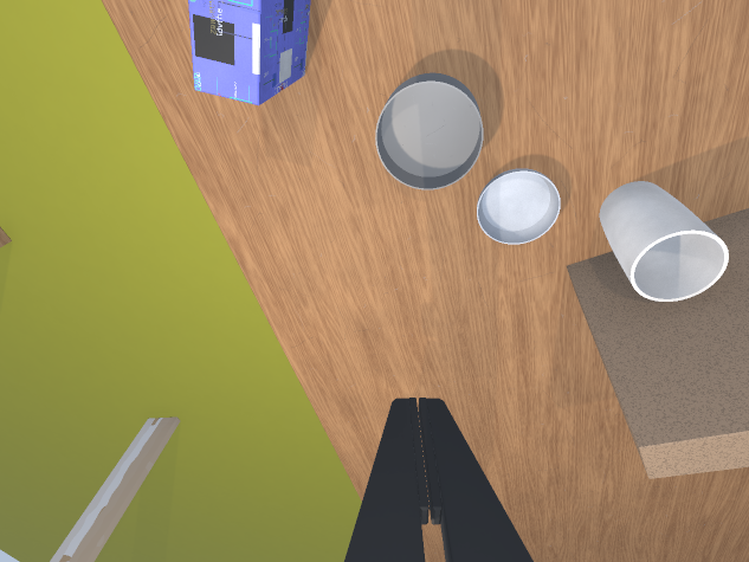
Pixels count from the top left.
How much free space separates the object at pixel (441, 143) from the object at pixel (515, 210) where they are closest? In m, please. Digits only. 0.024
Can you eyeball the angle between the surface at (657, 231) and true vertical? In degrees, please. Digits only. 0
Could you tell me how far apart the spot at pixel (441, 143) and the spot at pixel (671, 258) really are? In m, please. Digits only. 0.199
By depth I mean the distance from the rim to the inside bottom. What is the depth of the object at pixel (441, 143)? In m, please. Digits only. 0.024
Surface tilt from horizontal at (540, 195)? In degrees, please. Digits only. 0
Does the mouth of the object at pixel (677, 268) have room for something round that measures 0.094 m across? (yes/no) no
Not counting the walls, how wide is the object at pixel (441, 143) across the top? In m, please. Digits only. 0.078
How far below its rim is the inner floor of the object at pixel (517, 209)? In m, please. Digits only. 0.015
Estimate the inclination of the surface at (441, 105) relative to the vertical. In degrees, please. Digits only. 90
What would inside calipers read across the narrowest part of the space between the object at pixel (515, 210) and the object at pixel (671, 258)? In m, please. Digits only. 0.037
